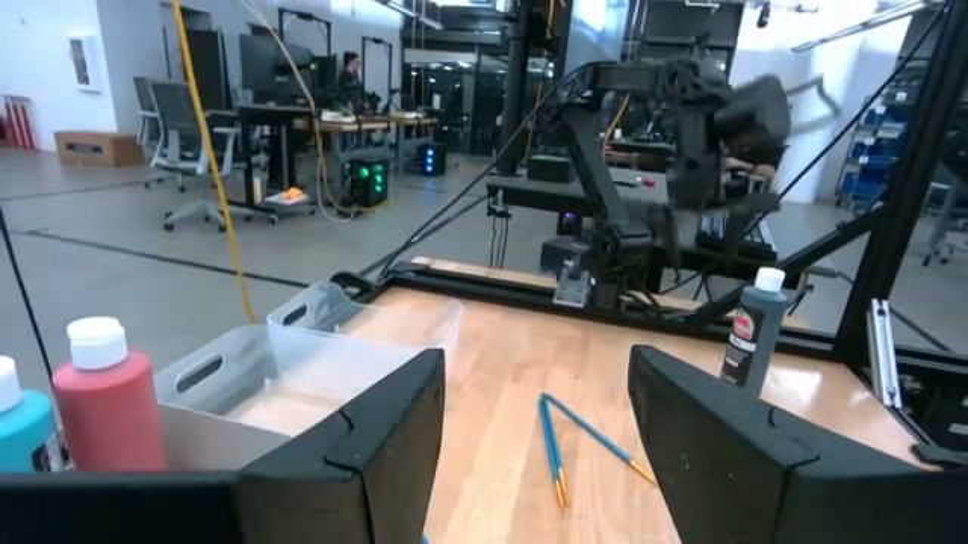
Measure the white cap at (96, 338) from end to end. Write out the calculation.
Real span ≈ 3.2 cm
Edge pixels: (93, 318), (101, 369)
Span in the image = √((101 − 93)² + (369 − 318)²) = 52 px
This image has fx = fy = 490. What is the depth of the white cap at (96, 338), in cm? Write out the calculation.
Depth = focal length × real span / span in the image = 490 × 3.2 / 52 = 30.2 cm
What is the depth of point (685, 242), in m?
1.08
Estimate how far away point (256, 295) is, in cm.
289.6
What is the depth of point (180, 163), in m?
3.80
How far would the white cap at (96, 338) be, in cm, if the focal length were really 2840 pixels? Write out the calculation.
Depth = focal length × real span / span in the image = 2840 × 3.2 / 52 = 174.8 cm
